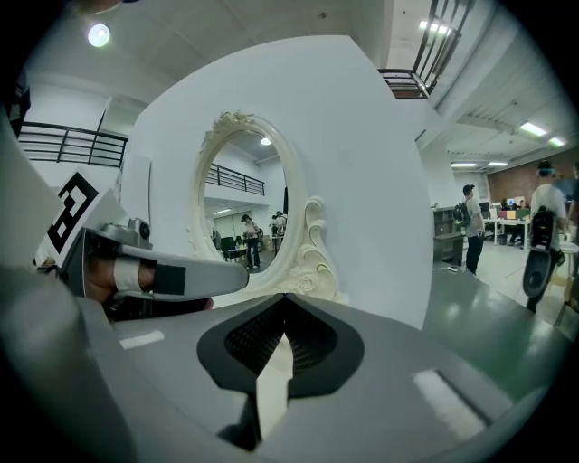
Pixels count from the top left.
### Given pixel (391, 269) and pixel (265, 290), return the one farther from the camera.
[a] pixel (265, 290) [b] pixel (391, 269)
a

### When you look at this photo, can you tell me which of the two, pixel (256, 317) or pixel (286, 242), is positioned farther away from the camera that took it?
[a] pixel (256, 317) [b] pixel (286, 242)
b

### So how far away from us is pixel (198, 206) in this picture?
[a] 57.3 centimeters [b] 102.9 centimeters [c] 31.9 centimeters [d] 184.7 centimeters
a

### Which is nearer in depth, pixel (401, 234) or pixel (177, 132)?
[a] pixel (401, 234) [b] pixel (177, 132)
a

### Determine the distance from pixel (401, 234) to pixel (256, 317).
[a] 44.1 centimeters [b] 133.5 centimeters [c] 63.8 centimeters [d] 92.3 centimeters
a

